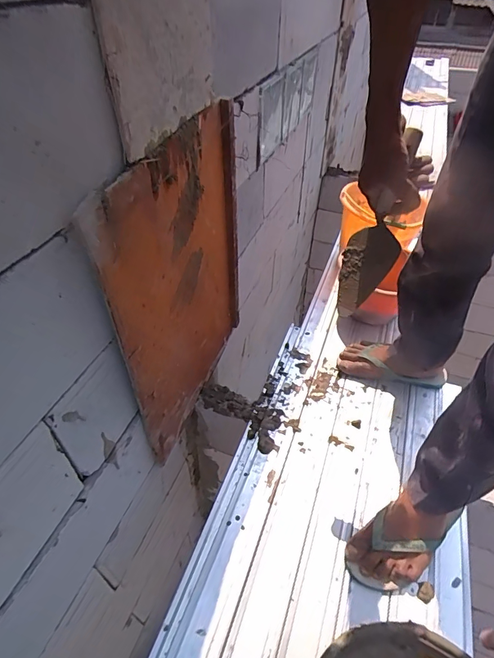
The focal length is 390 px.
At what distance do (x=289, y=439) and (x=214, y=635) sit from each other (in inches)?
14.67

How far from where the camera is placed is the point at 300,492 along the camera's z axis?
2.551 ft

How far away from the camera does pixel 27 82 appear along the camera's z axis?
0.36 m

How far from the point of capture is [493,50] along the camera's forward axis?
1.636ft

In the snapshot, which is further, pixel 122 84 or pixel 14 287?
pixel 122 84

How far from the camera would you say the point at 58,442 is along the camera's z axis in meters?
0.54

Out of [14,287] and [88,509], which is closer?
[14,287]

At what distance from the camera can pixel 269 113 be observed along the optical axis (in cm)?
98.5

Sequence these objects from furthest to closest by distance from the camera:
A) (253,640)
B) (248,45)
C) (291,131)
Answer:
(291,131), (248,45), (253,640)

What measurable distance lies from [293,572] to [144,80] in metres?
0.79

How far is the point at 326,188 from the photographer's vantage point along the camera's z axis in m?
1.98

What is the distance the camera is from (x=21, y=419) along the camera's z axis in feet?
1.54

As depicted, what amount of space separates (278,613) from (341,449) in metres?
0.33

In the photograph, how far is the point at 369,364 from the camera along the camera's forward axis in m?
0.96

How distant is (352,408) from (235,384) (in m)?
0.60

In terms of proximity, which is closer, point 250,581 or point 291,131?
point 250,581

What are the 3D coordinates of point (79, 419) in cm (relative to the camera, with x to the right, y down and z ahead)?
(-25.0, 13.6, 57.7)

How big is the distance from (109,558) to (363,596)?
500 mm

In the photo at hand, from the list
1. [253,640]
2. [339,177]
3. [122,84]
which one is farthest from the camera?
[339,177]

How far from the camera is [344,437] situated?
86.3 cm

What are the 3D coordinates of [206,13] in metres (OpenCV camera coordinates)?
(-0.061, -0.483, 0.591)

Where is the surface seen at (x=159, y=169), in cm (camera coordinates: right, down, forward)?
(-12.8, -23.3, 56.5)

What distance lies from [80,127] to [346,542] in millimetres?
772
